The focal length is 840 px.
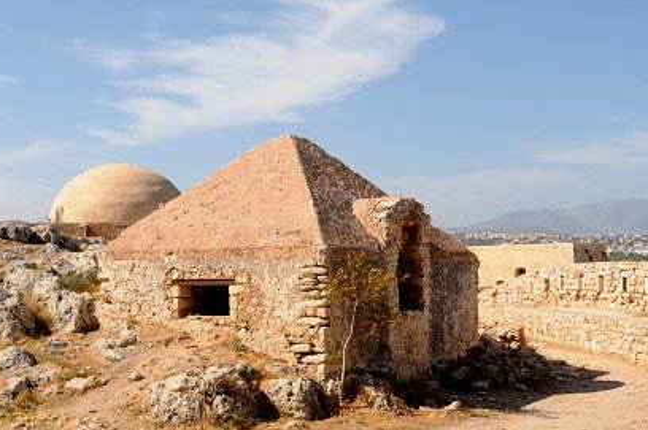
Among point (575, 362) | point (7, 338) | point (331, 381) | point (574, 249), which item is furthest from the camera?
point (574, 249)

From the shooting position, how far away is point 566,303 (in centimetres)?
2485

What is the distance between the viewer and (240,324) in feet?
48.5

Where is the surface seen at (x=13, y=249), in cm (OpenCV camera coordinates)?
(-983, 112, 2594)

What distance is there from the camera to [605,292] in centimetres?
2356

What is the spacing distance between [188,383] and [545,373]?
8.57 metres

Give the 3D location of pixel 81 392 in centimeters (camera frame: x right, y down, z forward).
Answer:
(-412, 303, 1400)

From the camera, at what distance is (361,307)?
14.6 meters

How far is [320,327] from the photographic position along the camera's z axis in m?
13.9

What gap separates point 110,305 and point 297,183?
4.57m

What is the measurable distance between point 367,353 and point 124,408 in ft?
14.0

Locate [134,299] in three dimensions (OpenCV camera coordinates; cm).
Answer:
(-374, 166, 1624)

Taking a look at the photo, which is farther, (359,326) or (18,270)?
(18,270)

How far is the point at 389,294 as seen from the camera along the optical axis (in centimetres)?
1513

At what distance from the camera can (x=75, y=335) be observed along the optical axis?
1647cm

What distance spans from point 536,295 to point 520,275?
345 cm

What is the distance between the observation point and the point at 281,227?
1490cm

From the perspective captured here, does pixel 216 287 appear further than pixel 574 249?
No

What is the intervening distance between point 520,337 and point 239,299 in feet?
32.8

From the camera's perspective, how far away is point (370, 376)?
46.2 ft

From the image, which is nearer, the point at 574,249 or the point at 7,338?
the point at 7,338

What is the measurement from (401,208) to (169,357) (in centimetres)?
516

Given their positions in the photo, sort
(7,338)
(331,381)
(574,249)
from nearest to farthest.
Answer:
(331,381) → (7,338) → (574,249)
